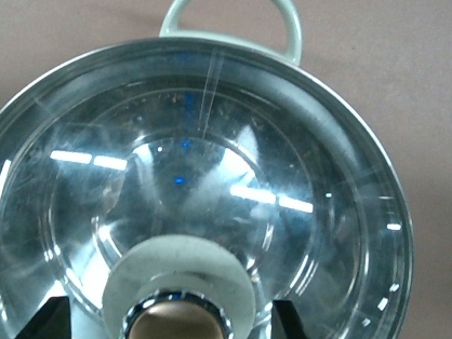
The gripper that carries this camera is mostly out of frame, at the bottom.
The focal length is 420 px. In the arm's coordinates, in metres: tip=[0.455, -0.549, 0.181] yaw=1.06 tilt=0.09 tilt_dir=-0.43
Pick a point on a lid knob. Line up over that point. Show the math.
Lid knob: pixel (172, 338)
Spot straight below the gripper: (170, 328)
Gap right in the image ≈ 0.001 m
Gap up in the image ≈ 0.004 m
Image right, in the arm's axes = (cos(yaw), sin(yaw)) = (cos(1.06), sin(1.06)) = (0.489, 0.872)
Image up, in the arm's axes = (-sin(yaw), cos(yaw)) = (-0.872, 0.489)
Move = gap right × image right + gap up × image up = 0.001 × (0.489, 0.872) + 0.004 × (-0.872, 0.489) = (-0.003, 0.003) m
New position = tip + move = (0.455, -0.549) + (-0.003, 0.003) = (0.452, -0.546) m
Length of the move = √((-0.003)² + 0.003²) = 0.004 m
Lined up to begin with (within 0.02 m)? 0.004 < 0.02, so yes
